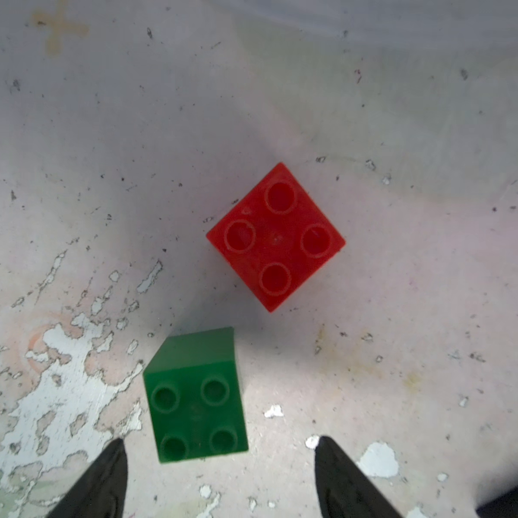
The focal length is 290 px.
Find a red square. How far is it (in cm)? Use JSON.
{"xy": [274, 238], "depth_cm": 9.2}
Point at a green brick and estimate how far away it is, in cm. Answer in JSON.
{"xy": [191, 378], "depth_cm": 9.7}
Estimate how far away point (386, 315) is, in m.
0.129
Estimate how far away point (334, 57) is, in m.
0.119
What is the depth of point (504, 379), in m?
0.130
